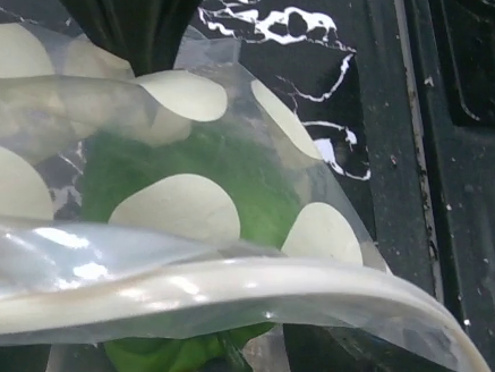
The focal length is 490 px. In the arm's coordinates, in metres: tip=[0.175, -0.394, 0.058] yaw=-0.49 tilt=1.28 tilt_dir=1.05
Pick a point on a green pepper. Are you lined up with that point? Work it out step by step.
Green pepper: at (218, 155)
Where the gripper would land if lowered vertically: (166, 301)
Error right in the image ≈ 0.005 m
Error up in the image ≈ 0.018 m
Image right, in the arm's axes = (cos(yaw), sin(yaw)) = (cos(-0.49), sin(-0.49)) = (0.882, -0.471)
Image up, in the arm's axes = (-sin(yaw), cos(yaw)) = (0.471, 0.882)
Move = error right × image right + error up × image up = 0.005 × (0.882, -0.471) + 0.018 × (0.471, 0.882) = (0.013, 0.014) m
New position = tip + move = (0.175, -0.394) + (0.013, 0.014) = (0.188, -0.380) m
Length of the move = √(0.013² + 0.014²) = 0.019 m
Lined up (within 0.02 m)? 0.019 < 0.02, so yes
